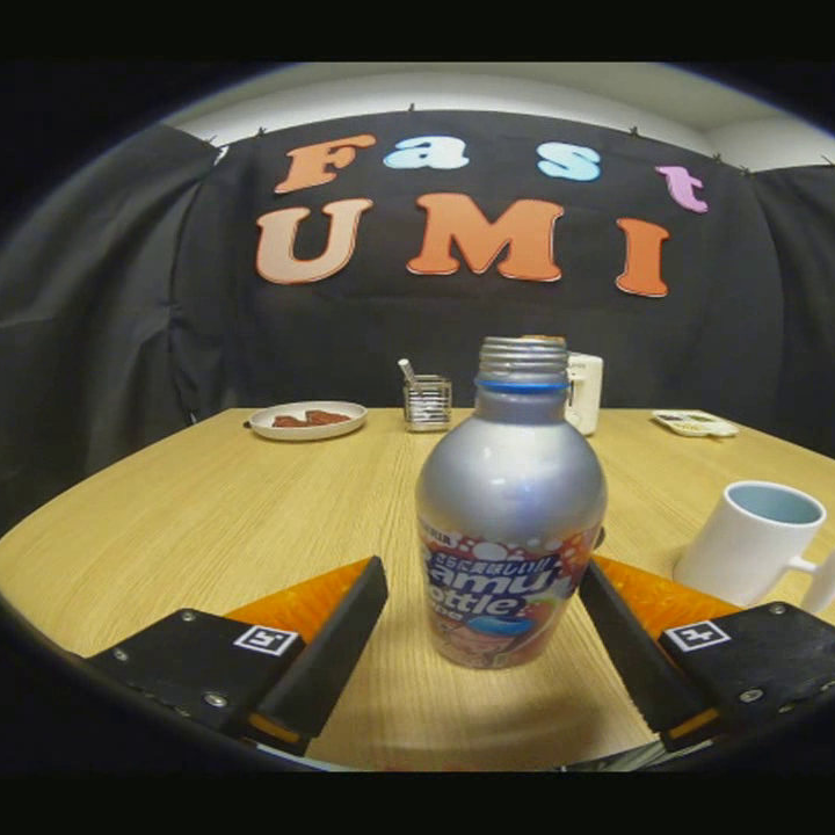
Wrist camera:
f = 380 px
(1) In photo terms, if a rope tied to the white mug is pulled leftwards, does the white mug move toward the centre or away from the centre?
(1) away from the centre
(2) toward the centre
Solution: (2)
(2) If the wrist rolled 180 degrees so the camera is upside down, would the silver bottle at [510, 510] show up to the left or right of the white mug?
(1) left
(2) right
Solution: (2)
